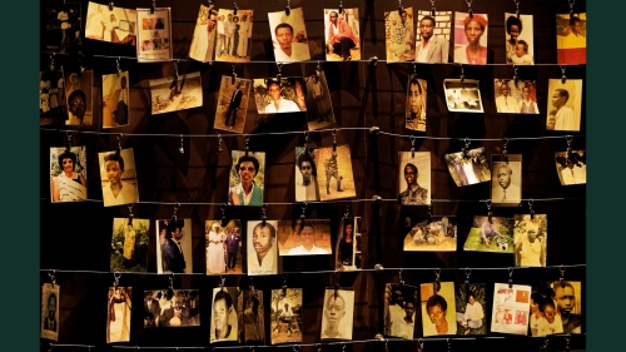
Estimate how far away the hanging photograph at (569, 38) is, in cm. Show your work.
Endpoints: (575, 13), (575, 64)
Physical size ≈ 19.2 cm
Apparent size = 64 - 13 = 51 px
Focal length ≈ 1050 px
Distance = focal length * physical size / apparent size = 1050 * 19.2 / 51 = 395.3 cm
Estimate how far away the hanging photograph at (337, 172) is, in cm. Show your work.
Endpoints: (331, 146), (337, 199)
Physical size ≈ 18.8 cm
Apparent size = sqrt((337 - 331)^2 + (199 - 146)^2) = 53 px
Distance = focal length * physical size / apparent size = 1050 * 18.8 / 53 = 372.5 cm
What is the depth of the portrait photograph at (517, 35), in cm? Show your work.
Endpoints: (516, 14), (517, 64)
Physical size ≈ 18.9 cm
Apparent size = sqrt((517 - 516)^2 + (64 - 14)^2) = 50 px
Distance = focal length * physical size / apparent size = 1050 * 18.9 / 50 = 396.9 cm
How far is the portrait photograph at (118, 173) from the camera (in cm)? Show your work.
Endpoints: (115, 151), (120, 205)
Physical size ≈ 19.4 cm
Apparent size = sqrt((120 - 115)^2 + (205 - 151)^2) = 54 px
Distance = focal length * physical size / apparent size = 1050 * 19.4 / 54 = 377.2 cm
